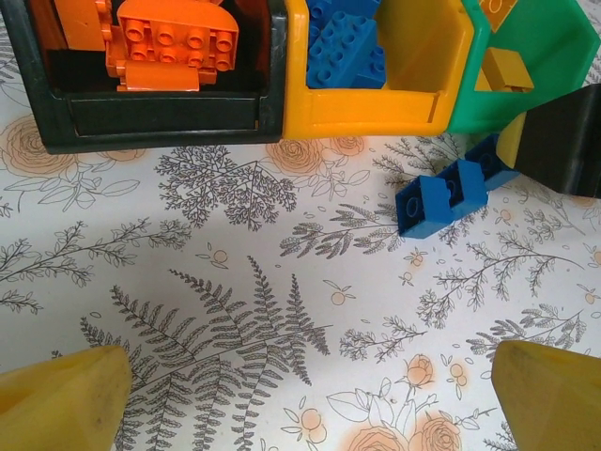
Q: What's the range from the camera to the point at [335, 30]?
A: 24.4 centimetres
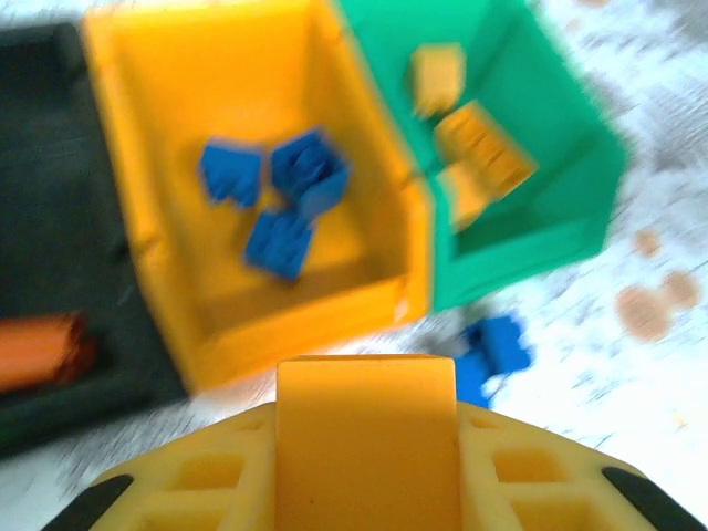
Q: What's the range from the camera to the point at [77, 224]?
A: 23.9 centimetres
